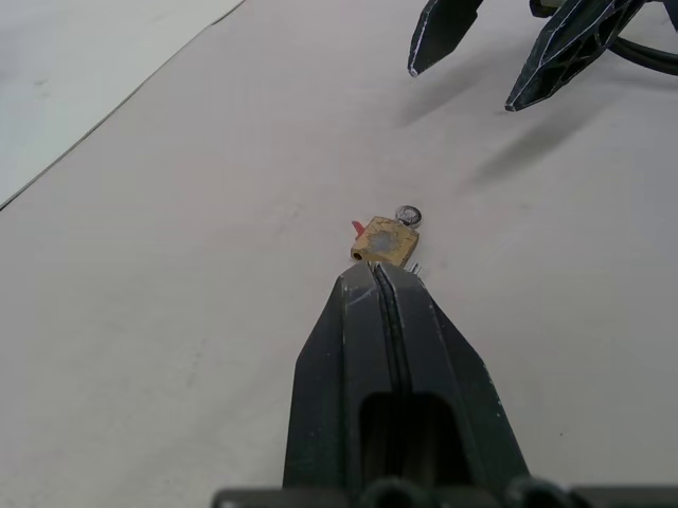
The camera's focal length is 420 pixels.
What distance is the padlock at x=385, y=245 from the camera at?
19.1 cm
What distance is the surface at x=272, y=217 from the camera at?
22.2 cm
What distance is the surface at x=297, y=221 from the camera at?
21.8 cm
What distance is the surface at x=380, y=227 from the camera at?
19.8 cm
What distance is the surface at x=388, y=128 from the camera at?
25.8 cm
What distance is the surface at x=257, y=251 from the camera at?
20.8 cm
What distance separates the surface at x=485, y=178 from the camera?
22.4 cm
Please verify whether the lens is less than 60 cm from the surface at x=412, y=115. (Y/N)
Y
